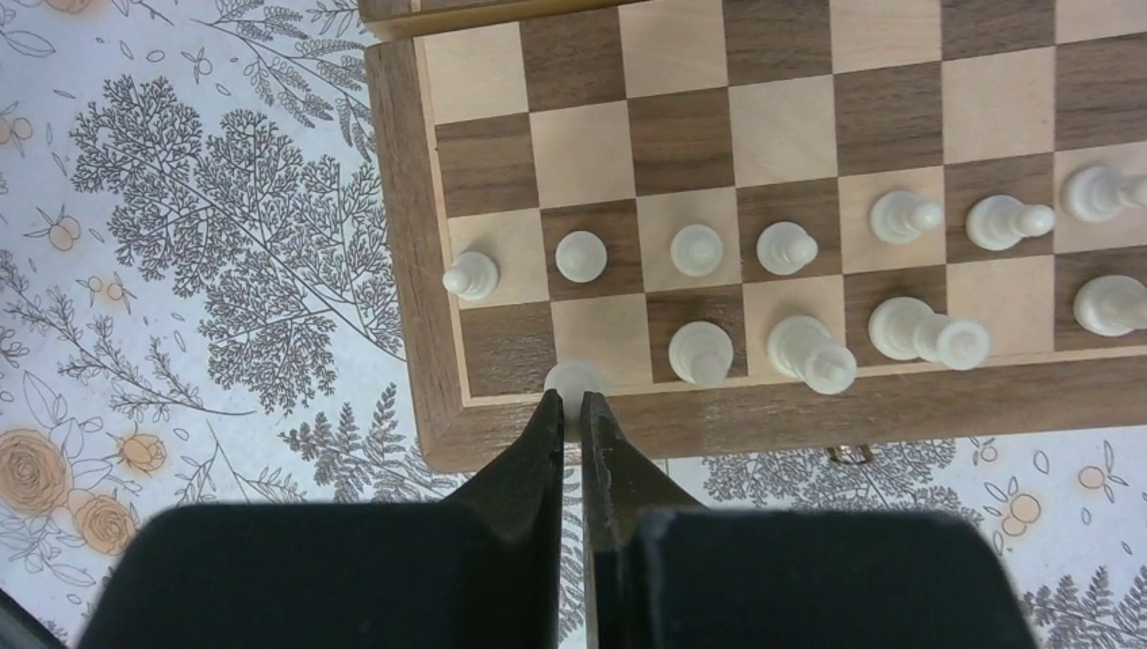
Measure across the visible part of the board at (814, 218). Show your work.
Actual size ≈ 20.5 cm
Edges: (391, 245), (1056, 204)
Apparent size = √((1056 - 391)² + (245 - 204)²) = 666 px
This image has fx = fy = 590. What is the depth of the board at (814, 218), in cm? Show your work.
Depth = focal length × actual size / apparent size = 590 × 20.5 / 666 = 18.2 cm
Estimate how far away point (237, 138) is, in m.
0.22
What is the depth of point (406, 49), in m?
0.18
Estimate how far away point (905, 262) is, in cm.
17.8
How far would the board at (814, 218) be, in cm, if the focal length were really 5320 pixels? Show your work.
Depth = focal length × actual size / apparent size = 5320 × 20.5 / 666 = 163.8 cm
